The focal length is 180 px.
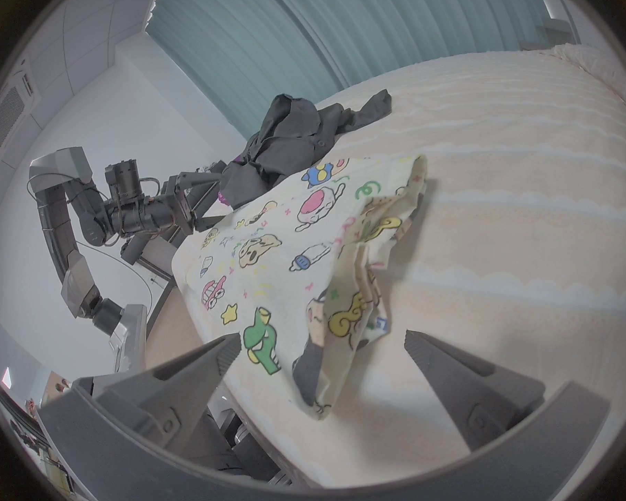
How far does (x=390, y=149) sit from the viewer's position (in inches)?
8.31

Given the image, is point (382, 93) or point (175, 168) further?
point (175, 168)

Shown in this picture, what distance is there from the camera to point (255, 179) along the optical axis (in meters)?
0.33

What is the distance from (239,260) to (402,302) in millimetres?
148

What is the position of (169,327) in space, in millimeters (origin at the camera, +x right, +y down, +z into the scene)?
(-1656, 889, 1629)

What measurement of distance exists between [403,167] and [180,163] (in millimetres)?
2684

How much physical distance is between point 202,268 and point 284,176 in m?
0.21

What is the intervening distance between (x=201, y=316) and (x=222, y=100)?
2.54m

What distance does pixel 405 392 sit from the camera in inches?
2.90

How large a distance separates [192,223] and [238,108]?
7.449ft

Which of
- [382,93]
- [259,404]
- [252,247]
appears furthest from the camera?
[382,93]

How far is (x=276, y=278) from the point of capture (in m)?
0.13

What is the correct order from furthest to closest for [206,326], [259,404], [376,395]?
[206,326] → [259,404] → [376,395]

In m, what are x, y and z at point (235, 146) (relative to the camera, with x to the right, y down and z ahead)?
(-1.026, -1.357, 2.023)

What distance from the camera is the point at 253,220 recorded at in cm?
22.9

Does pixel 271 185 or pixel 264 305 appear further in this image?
pixel 271 185

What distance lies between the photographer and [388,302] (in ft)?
0.36

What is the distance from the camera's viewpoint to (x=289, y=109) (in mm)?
397

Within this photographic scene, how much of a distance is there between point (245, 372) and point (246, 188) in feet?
1.00

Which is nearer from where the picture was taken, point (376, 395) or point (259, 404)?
point (376, 395)

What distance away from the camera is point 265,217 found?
0.696ft

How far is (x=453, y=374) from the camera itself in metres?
0.05

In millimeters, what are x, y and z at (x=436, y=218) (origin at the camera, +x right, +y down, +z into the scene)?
(98, -25, 122)
